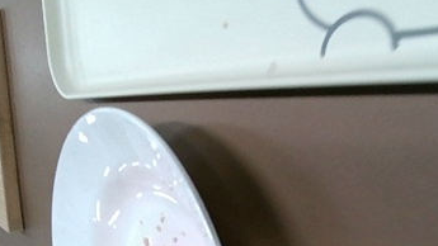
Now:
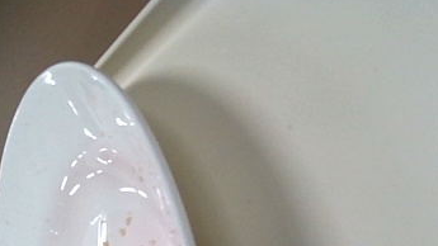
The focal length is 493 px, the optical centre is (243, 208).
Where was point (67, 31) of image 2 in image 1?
out of view
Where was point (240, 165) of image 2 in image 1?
out of view
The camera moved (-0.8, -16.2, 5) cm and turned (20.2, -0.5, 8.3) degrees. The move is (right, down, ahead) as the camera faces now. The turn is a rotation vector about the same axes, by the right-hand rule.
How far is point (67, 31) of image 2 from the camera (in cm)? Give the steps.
Match in image 1: out of view, so can't triangulate
Estimated depth ≈ 29.3 cm
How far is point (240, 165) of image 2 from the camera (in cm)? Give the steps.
Match in image 1: out of view, so can't triangulate
Estimated depth ≈ 16.7 cm
